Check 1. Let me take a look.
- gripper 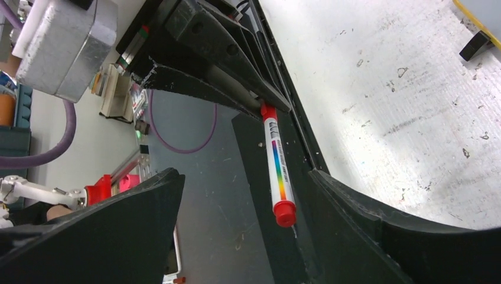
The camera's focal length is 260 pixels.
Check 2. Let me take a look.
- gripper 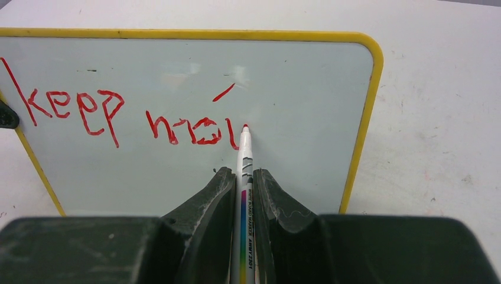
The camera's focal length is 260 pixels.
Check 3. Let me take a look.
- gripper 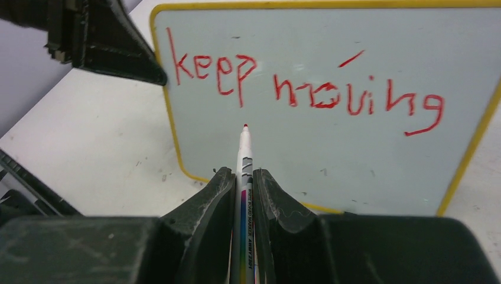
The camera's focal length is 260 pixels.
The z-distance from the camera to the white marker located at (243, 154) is 157 mm.
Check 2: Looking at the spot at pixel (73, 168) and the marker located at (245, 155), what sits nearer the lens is the marker located at (245, 155).
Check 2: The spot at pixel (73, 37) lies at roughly 176 mm from the camera.
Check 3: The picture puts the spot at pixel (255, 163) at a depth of 296 mm.
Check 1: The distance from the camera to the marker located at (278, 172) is 136 mm.
